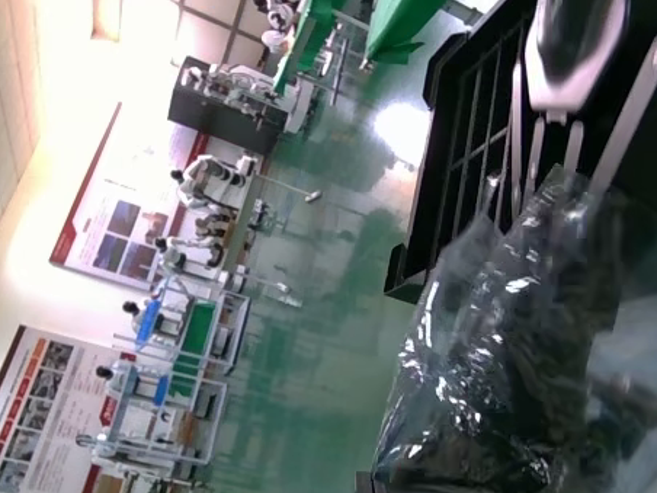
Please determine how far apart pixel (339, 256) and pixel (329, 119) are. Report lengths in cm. Close to 230.5 cm.
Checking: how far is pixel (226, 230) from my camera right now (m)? 4.915 m or so.
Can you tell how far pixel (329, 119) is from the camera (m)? 5.961 m, roughly.
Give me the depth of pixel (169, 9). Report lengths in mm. Pixel (169, 9) sits about 7364 mm away.
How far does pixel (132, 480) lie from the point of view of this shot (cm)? Around 573.1 cm.
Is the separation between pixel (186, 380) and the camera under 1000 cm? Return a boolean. true
